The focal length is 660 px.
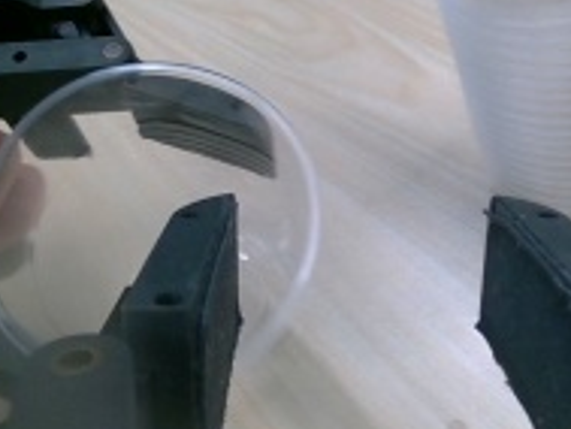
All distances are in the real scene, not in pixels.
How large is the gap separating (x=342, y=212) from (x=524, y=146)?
0.09 metres

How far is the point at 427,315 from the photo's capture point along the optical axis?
22.8 centimetres

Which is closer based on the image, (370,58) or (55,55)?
(55,55)

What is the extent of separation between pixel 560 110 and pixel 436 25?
0.461 feet

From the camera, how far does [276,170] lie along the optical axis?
16.5cm

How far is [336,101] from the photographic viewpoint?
310 millimetres

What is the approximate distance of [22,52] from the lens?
0.538 ft

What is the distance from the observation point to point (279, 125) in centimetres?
15.0

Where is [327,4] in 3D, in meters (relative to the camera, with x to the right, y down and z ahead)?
(0.023, -0.115, 0.357)

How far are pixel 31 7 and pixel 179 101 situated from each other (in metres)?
0.05

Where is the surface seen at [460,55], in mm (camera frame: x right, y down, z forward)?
(53, -48, 196)

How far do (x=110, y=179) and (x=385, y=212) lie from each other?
0.16 meters

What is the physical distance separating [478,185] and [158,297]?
0.20m

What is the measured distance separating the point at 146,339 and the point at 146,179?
0.27 metres

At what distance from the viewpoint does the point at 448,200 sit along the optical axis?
0.25m

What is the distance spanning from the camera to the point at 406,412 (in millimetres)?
211

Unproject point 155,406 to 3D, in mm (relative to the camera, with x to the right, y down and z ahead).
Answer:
(-14, 21, 72)

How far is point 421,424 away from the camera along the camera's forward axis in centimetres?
20.7

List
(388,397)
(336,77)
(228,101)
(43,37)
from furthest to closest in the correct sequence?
(336,77) > (388,397) > (43,37) > (228,101)

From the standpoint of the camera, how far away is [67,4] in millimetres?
169

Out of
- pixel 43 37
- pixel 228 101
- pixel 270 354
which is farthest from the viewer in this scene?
pixel 270 354

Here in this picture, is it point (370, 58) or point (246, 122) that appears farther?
point (370, 58)

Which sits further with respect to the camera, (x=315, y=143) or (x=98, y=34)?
(x=315, y=143)
